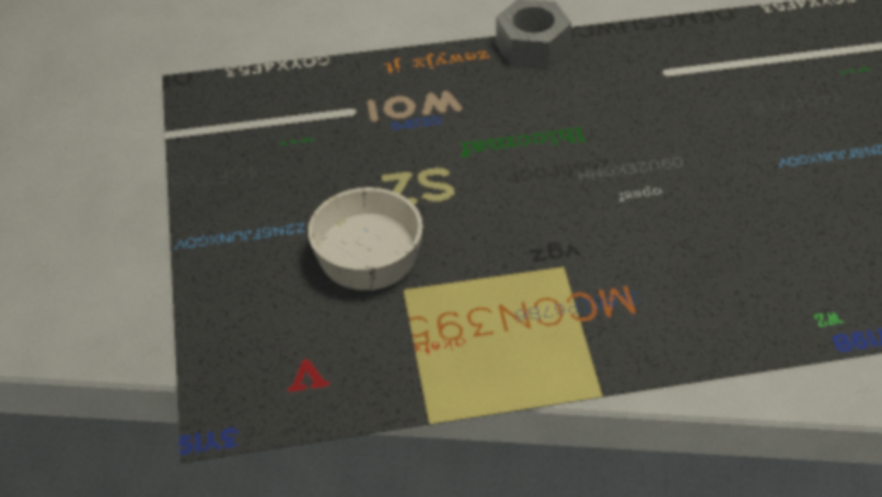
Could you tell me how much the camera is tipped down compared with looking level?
About 46 deg.
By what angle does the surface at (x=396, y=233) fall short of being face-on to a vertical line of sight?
About 1 deg.
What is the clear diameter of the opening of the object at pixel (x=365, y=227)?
About 5 cm.
